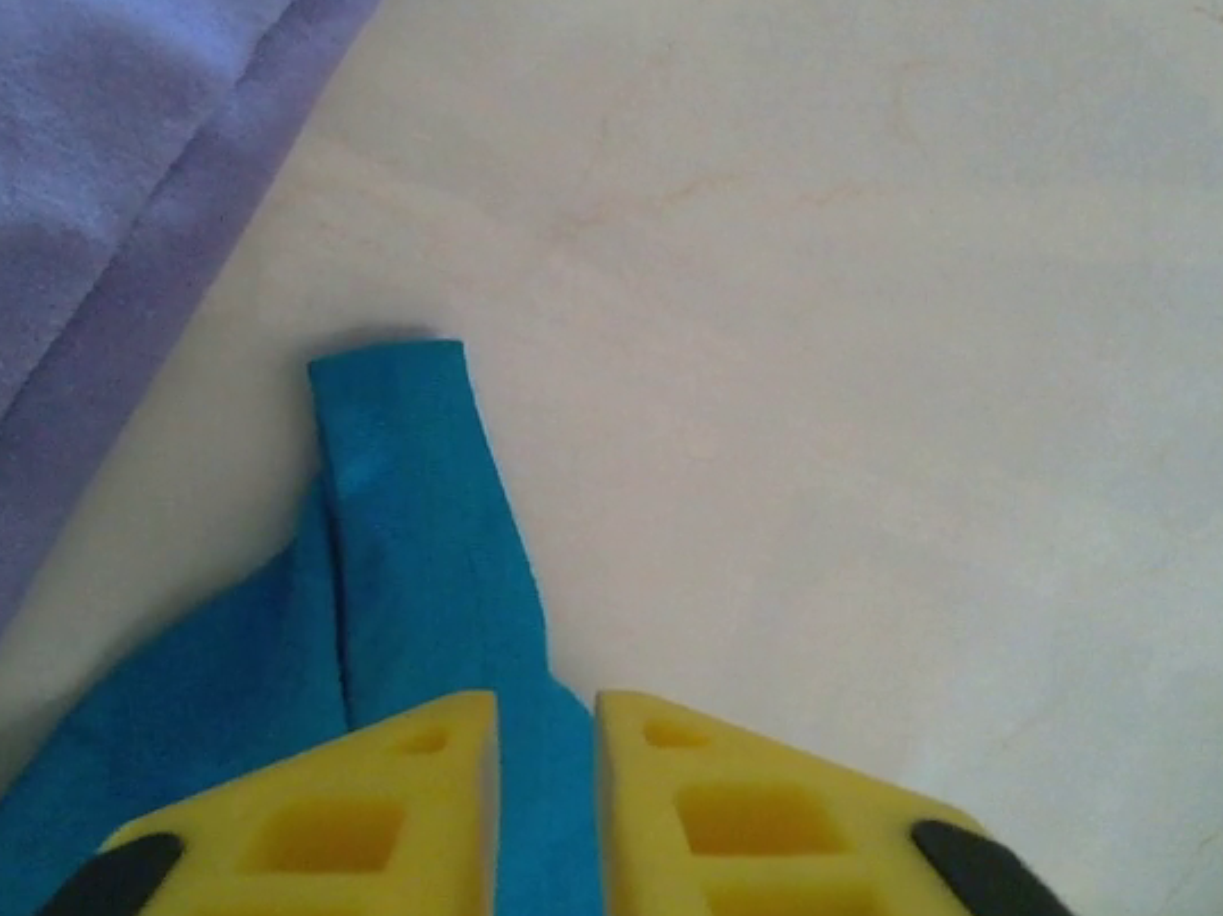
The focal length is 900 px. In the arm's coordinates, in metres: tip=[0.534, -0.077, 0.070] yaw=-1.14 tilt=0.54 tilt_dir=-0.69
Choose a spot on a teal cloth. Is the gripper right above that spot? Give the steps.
Teal cloth: at (401, 598)
Where the gripper would land: (413, 597)
Error right in the picture ≈ -0.002 m
Error up in the picture ≈ 0.000 m
Picture right, in the arm's axes = (cos(yaw), sin(yaw)) = (cos(-1.14), sin(-1.14)) = (0.418, -0.909)
Picture up, in the arm's axes = (-sin(yaw), cos(yaw)) = (0.909, 0.418)
Move = error right × picture right + error up × picture up = -0.002 × (0.418, -0.909) + 0.000 × (0.909, 0.418) = (-0.001, 0.002) m
Goal = tip + move = (0.534, -0.077) + (-0.001, 0.002) = (0.533, -0.075) m
Distance to move = √((-0.001)² + 0.002²) = 0.002 m
Lined up (within 0.02 m)? 0.002 < 0.02, so yes
